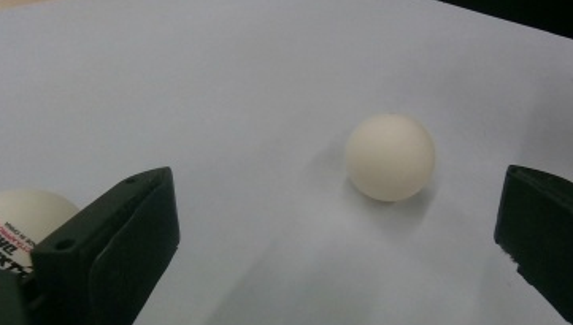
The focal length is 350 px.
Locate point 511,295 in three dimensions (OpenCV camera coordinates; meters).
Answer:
(0.090, 0.053, 0.133)

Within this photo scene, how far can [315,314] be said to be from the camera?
12.5cm

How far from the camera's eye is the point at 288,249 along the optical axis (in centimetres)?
14.3

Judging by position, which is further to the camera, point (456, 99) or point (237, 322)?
point (456, 99)

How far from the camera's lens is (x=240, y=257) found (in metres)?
0.140

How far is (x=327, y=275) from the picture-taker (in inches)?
5.36

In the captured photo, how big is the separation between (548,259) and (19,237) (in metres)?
0.134

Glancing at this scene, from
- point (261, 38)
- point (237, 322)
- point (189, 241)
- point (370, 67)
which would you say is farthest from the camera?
point (261, 38)

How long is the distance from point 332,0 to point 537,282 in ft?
1.079

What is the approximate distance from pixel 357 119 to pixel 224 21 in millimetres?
160

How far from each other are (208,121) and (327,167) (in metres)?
0.074

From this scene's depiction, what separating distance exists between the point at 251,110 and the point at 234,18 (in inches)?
5.17

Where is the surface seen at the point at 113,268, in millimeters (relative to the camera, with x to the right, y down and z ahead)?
(-30, 19, 62)

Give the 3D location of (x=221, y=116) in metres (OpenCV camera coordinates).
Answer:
(-0.038, -0.027, 0.204)

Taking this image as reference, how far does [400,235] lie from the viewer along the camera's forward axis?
150 mm

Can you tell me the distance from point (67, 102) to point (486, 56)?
0.306 m

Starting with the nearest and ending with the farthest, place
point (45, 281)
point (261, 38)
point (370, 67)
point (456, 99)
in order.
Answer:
point (45, 281), point (456, 99), point (370, 67), point (261, 38)

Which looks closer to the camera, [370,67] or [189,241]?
[189,241]

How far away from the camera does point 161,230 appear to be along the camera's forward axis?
0.257ft

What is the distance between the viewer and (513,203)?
0.076 meters

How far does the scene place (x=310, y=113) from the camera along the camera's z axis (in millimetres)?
210

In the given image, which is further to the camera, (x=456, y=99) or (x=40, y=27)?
(x=40, y=27)

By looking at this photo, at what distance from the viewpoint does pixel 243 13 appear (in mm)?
307
